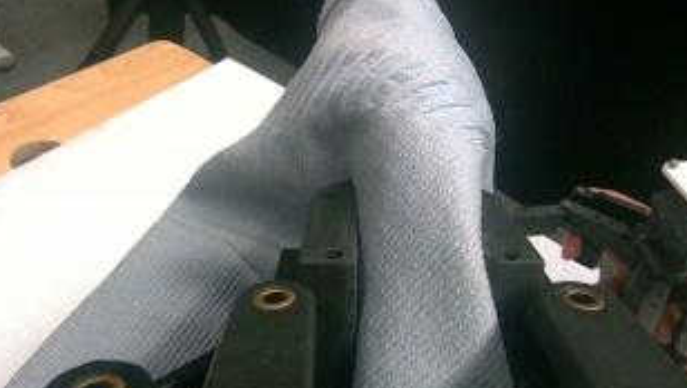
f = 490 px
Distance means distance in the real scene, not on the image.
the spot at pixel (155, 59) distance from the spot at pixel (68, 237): 0.30 m
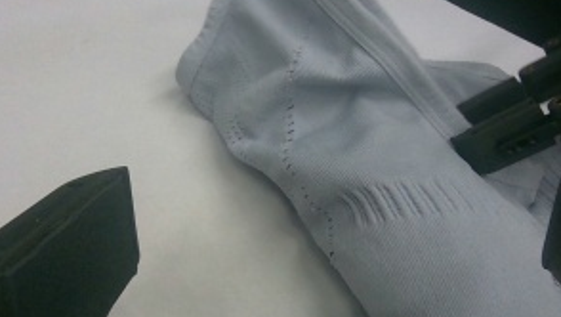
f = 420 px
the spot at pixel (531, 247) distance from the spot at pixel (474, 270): 0.03 m
